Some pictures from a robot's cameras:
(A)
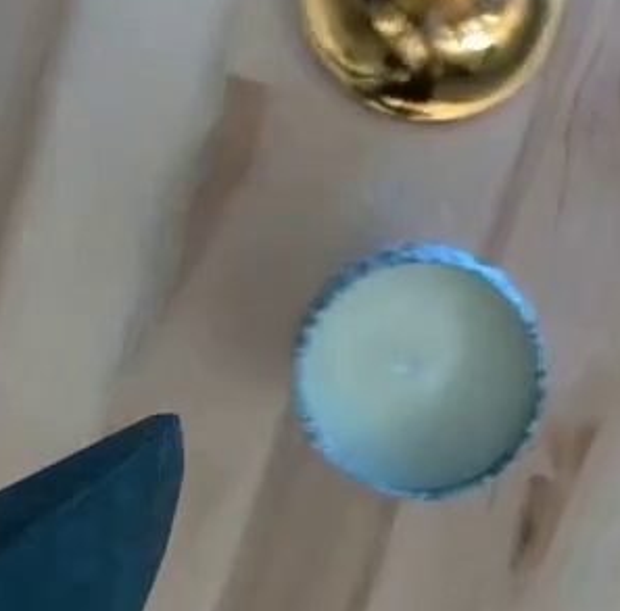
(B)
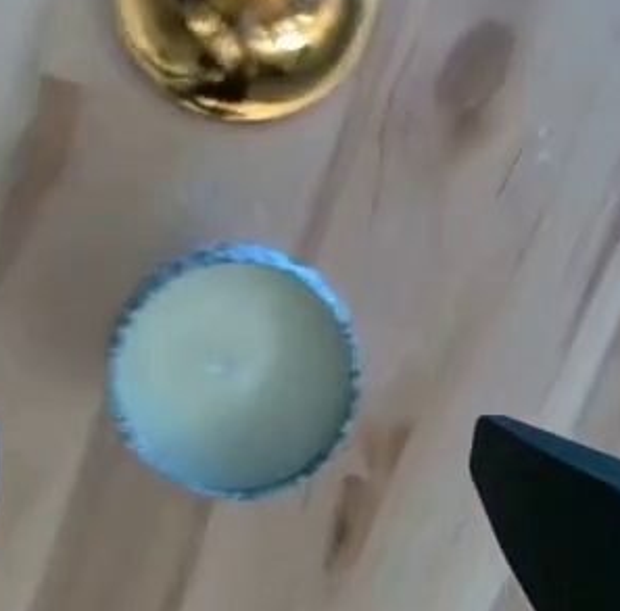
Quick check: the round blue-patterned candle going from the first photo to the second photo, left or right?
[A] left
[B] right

[A] left

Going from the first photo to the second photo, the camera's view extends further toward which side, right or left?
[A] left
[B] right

[B] right

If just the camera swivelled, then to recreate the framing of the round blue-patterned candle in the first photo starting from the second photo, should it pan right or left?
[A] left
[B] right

[A] left

